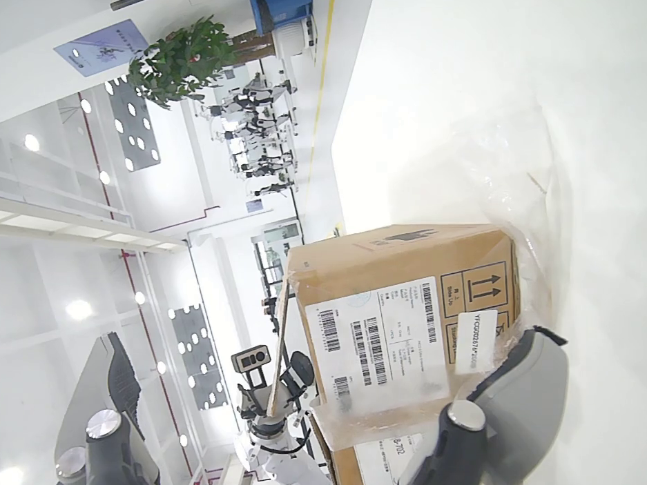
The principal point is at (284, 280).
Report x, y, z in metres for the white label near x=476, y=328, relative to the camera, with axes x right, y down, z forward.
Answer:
[0.140, 0.027, 0.254]
